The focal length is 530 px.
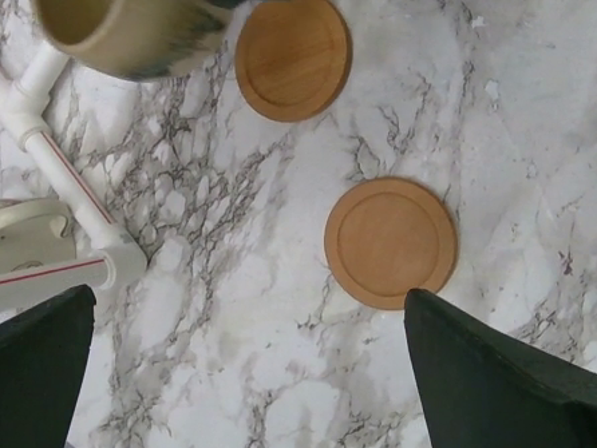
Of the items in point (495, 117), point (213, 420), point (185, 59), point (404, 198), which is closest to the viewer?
point (185, 59)

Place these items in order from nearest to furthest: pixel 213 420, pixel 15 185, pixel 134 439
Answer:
1. pixel 213 420
2. pixel 134 439
3. pixel 15 185

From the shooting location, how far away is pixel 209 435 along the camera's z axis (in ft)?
1.472

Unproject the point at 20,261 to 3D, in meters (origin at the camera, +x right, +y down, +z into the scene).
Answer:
(-0.241, 0.033, 0.441)

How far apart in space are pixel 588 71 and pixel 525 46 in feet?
0.122

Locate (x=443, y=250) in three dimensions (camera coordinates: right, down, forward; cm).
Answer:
(9.2, 1.7, 34.0)

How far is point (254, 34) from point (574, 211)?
0.803 feet

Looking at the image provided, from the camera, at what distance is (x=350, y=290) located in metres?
0.371

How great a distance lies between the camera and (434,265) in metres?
0.344

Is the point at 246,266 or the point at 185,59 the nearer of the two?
the point at 185,59

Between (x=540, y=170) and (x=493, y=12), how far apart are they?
0.322 feet

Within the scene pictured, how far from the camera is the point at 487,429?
0.094m

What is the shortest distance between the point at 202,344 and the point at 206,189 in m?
0.132

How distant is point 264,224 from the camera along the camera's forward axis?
1.320ft

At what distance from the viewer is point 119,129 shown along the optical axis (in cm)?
45.6

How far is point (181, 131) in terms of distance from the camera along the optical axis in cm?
42.8

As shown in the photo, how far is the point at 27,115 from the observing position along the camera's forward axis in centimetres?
47.0

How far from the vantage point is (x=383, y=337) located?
1.215 ft

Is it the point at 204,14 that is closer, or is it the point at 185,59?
the point at 204,14

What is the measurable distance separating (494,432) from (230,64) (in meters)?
0.357

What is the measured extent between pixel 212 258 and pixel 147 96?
14.8cm

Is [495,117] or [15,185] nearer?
[495,117]

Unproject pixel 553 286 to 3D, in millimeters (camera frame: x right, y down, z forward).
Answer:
(153, 38, 320)
